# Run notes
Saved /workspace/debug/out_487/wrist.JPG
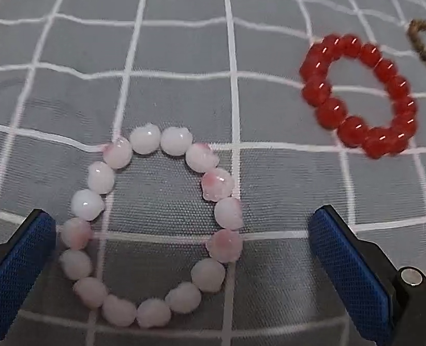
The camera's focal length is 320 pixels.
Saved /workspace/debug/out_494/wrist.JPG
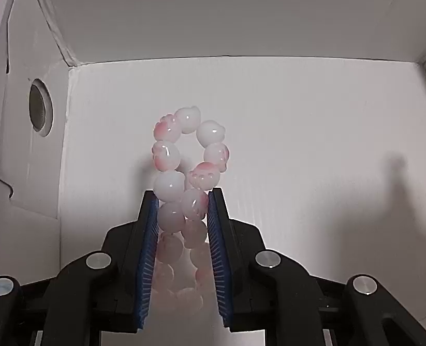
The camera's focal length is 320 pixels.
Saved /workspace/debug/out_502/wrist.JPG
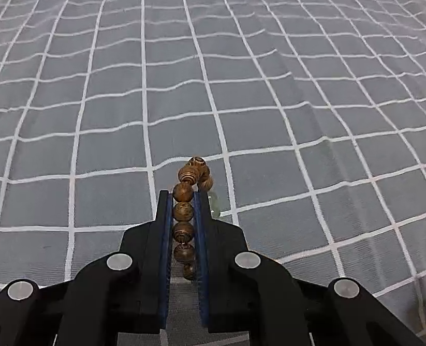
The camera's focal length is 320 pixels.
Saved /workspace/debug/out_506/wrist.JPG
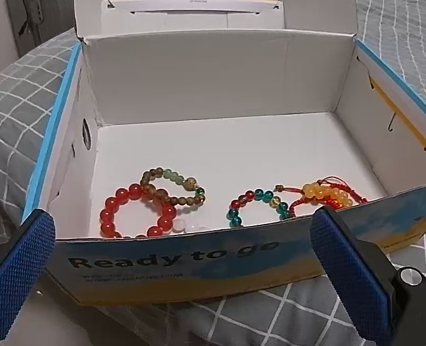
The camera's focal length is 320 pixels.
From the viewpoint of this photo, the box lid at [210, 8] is 20.5 inches away.
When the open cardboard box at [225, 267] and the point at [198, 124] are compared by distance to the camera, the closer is the open cardboard box at [225, 267].
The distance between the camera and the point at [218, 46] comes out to 13.0 inches.
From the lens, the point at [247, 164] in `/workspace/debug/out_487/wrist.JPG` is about 5.1 inches away.
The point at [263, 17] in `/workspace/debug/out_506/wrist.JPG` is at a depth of 21.5 inches.
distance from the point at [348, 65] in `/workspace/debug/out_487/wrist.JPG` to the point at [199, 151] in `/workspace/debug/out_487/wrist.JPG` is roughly 4.1 inches
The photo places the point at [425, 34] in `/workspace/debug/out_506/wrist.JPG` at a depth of 31.9 inches.
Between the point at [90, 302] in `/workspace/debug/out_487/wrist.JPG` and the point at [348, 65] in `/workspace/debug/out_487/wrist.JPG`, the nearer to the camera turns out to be the point at [90, 302] in `/workspace/debug/out_487/wrist.JPG`.
